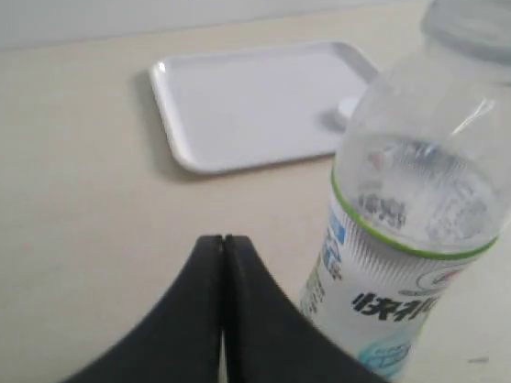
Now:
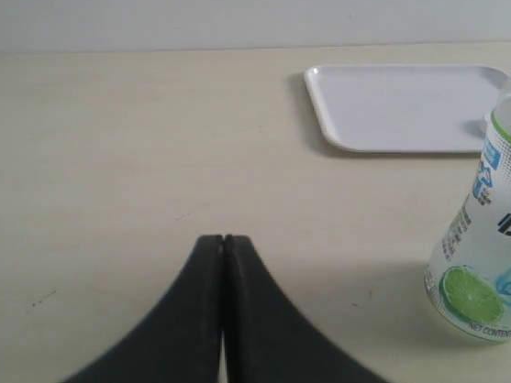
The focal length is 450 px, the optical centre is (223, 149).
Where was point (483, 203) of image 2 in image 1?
[334, 277]
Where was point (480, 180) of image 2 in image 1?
[328, 248]
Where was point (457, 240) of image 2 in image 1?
[314, 310]
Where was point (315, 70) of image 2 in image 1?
[161, 66]
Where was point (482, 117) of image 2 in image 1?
[337, 105]
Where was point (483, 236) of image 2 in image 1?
[339, 312]
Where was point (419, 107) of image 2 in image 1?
[275, 101]
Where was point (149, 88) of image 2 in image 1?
out of view
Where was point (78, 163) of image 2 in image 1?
out of view
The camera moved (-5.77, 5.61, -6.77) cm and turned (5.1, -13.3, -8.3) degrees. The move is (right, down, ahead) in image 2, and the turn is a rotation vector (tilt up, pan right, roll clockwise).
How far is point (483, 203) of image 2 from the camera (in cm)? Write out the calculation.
Match in image 1: (334, 277)
Lens distortion: small
Without the rotation = (334, 277) rotated by (-5.1, 13.3, 8.3) degrees = (433, 360)
Parallax in y = 360 − 203 = 157 px
Pixels from centre = 360 − 149 = 211 px
Depth = (focal length × move down − pixels from centre × move ahead) / parallax = (450 × 5.61 − 211 × (-6.77)) / 157 = (2524.5 − (-1428.47)) / 157 = 3952.97 / 157 = 25.2 cm
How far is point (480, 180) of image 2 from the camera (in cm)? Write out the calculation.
Match in image 1: (328, 248)
Lens distortion: small
Without the rotation = (328, 248) rotated by (-5.1, 13.3, 8.3) degrees = (430, 325)
Parallax in y = 325 − 180 = 145 px
Pixels from centre = 325 − 149 = 176 px
Depth = (focal length × move down − pixels from centre × move ahead) / parallax = (450 × 5.61 − 176 × (-6.77)) / 145 = (2524.5 − (-1191.52)) / 145 = 3716.02 / 145 = 25.6 cm
